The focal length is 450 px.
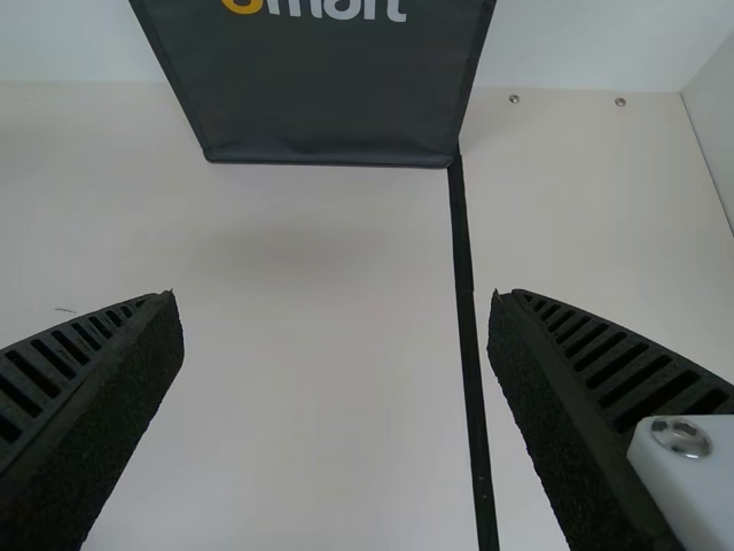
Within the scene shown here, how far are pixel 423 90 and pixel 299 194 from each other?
0.582 feet

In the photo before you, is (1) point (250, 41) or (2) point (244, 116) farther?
(2) point (244, 116)

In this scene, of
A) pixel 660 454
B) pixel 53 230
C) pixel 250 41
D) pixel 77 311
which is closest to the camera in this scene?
pixel 660 454

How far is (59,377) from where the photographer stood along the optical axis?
7.8cm

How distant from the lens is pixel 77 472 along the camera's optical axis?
7.1 cm

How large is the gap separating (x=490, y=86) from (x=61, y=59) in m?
0.547

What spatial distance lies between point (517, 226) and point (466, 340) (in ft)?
0.497

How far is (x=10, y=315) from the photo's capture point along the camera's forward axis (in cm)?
44.9

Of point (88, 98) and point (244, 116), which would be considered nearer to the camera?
point (244, 116)

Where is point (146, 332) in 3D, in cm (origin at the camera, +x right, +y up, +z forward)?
(-4.7, -1.2, 9.4)

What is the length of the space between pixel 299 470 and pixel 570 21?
567mm

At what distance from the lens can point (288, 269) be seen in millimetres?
479

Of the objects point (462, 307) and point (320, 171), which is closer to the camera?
point (462, 307)

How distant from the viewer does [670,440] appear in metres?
0.061

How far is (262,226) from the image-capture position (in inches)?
19.65

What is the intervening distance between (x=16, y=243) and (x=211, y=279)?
0.722ft

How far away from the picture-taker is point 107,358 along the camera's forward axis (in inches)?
3.31

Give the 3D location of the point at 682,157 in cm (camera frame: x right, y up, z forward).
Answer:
(39.7, 14.8, 56.2)

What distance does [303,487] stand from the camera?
0.391m

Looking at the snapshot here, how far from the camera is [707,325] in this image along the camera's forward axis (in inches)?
18.41

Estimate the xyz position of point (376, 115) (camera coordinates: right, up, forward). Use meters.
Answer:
(0.009, 0.167, 0.471)

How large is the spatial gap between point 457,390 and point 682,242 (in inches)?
12.65

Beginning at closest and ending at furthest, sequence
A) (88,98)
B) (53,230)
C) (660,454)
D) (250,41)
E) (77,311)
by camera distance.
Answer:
(660,454) → (250,41) → (77,311) → (53,230) → (88,98)
